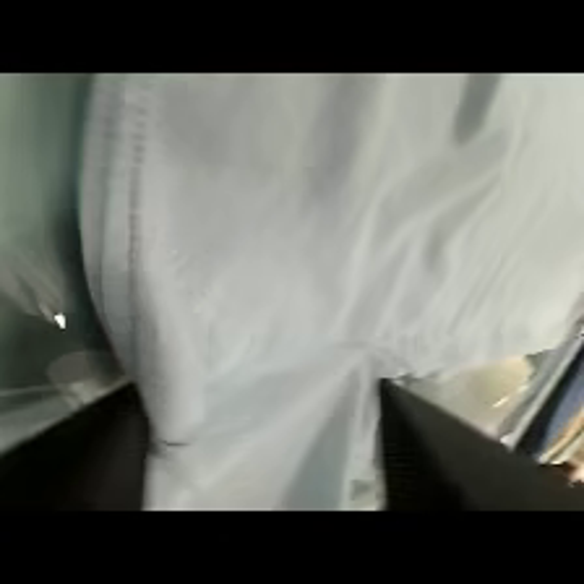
The camera sees the spot at (x=540, y=89) at a depth of 0.254 m.
Relative to the camera, the spot at (x=35, y=121) sits at a depth of 0.117 m.
The estimated depth of the spot at (x=50, y=233) from the camera is 0.131 m.
In this image, the depth of the spot at (x=29, y=126) is roughly 0.117 m.
From the viewpoint of this photo, the spot at (x=45, y=241) is 0.131 m away.
Measured from the camera, the spot at (x=35, y=215) is 0.127 m away.
The distance between the lens and the spot at (x=50, y=220) is 0.129 m.
